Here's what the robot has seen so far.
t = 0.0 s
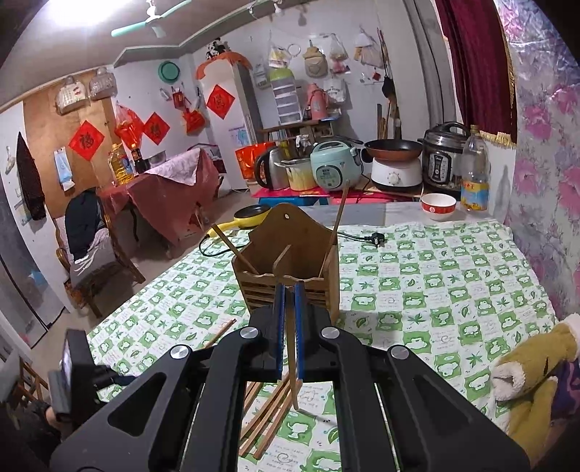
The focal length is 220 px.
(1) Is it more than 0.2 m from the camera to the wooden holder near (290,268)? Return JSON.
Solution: {"value": true}
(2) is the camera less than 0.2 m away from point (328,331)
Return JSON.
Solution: {"value": true}
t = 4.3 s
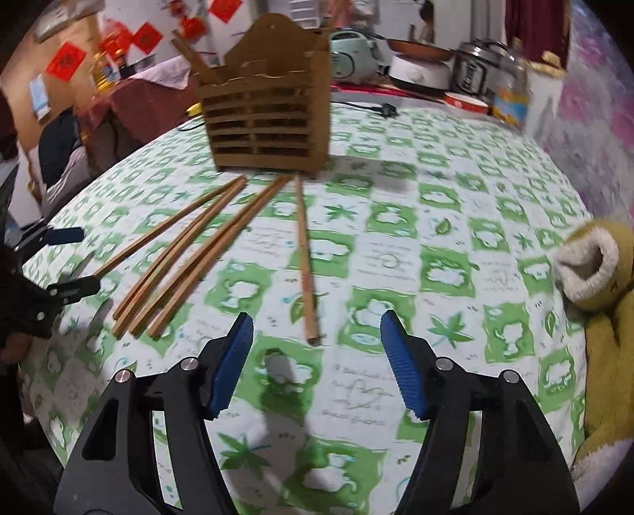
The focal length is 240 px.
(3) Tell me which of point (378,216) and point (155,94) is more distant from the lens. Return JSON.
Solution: {"value": "point (155,94)"}
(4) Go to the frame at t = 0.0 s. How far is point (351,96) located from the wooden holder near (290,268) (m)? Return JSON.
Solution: {"value_m": 2.31}
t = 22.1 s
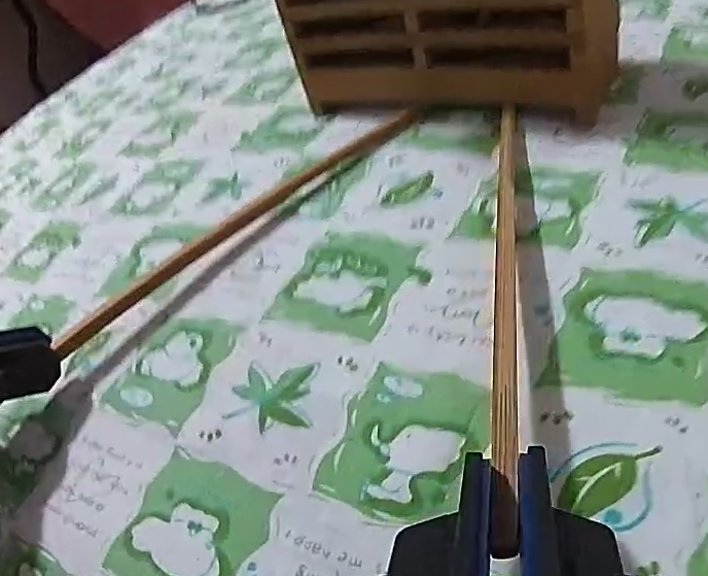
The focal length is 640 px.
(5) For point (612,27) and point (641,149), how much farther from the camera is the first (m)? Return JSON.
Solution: {"value_m": 0.03}
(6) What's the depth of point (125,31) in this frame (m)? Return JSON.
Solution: {"value_m": 1.61}
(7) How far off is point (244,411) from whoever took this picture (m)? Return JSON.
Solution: {"value_m": 0.18}
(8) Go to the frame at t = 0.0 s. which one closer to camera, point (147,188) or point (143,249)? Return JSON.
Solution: {"value": "point (147,188)"}
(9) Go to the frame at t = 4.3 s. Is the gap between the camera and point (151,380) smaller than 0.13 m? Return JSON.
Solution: {"value": true}
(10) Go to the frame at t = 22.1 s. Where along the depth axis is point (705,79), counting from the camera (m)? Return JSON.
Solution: {"value_m": 0.23}
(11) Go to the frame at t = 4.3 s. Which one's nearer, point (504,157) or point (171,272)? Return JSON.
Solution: {"value": "point (171,272)"}
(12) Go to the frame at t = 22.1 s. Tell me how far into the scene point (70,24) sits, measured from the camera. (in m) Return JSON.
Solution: {"value_m": 1.44}
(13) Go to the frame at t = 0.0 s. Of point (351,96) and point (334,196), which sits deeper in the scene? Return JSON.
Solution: {"value": "point (351,96)"}
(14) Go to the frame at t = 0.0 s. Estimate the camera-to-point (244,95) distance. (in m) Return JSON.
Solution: {"value_m": 2.18}
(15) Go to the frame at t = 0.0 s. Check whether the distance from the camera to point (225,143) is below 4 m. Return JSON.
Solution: {"value": true}
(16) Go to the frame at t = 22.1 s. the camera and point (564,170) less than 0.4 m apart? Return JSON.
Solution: {"value": true}
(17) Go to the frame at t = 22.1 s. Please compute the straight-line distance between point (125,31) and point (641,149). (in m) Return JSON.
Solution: {"value_m": 1.72}
